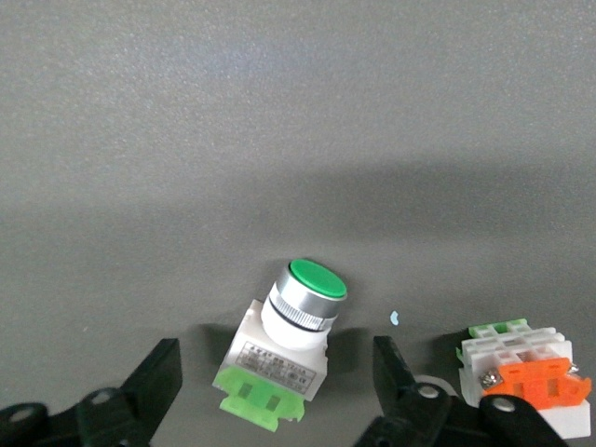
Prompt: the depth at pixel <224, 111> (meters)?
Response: It's 0.139 m away.

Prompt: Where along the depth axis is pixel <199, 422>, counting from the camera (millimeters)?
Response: Close to 177 mm.

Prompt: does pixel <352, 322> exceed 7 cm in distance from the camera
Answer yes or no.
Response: Yes

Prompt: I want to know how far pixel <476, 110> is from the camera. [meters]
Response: Looks like 0.134 m.

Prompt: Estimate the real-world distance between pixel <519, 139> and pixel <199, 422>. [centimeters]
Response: It's about 19.0 cm.

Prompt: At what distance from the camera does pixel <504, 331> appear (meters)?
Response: Depth: 0.153 m.

